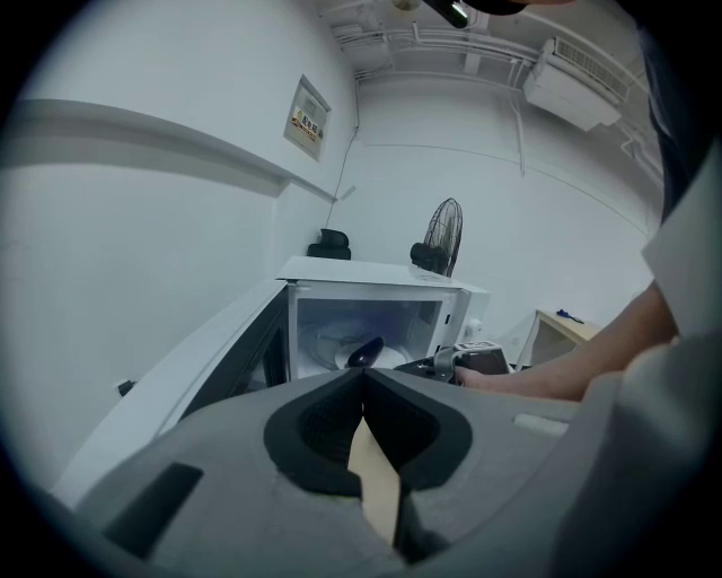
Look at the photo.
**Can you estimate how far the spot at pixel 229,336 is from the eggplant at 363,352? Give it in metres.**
0.30

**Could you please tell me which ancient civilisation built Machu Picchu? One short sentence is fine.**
Machu Picchu was built by the Inca civilisation.

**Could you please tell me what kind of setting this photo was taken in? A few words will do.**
An indoor room with white walls

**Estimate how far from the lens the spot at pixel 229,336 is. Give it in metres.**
0.09

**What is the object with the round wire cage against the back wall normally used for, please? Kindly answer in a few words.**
Blowing air to cool people

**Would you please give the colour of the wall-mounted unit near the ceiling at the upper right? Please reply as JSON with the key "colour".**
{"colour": "white"}

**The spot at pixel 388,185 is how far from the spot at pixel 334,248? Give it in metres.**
0.81

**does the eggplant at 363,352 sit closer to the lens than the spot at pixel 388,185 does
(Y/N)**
Y

